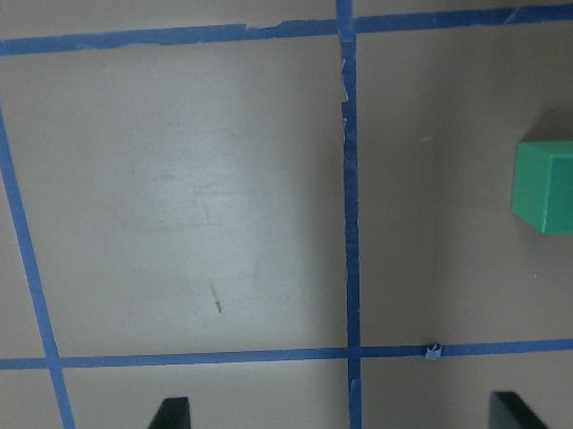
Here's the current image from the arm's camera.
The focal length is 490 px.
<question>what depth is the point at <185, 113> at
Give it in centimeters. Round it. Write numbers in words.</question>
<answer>Thirty-three centimetres.</answer>
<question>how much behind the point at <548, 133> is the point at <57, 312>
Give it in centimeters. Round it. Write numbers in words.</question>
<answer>Six centimetres.</answer>
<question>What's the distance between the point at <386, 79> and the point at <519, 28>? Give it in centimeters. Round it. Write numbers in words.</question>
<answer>Nine centimetres.</answer>
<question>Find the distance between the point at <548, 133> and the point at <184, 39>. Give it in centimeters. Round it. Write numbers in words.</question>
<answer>Twenty-five centimetres.</answer>
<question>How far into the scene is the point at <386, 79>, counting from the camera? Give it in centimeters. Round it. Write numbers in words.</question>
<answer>Thirty-two centimetres.</answer>
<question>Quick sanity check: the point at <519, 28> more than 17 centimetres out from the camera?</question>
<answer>Yes.</answer>
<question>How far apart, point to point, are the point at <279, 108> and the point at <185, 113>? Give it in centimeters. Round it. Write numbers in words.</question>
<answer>Six centimetres.</answer>
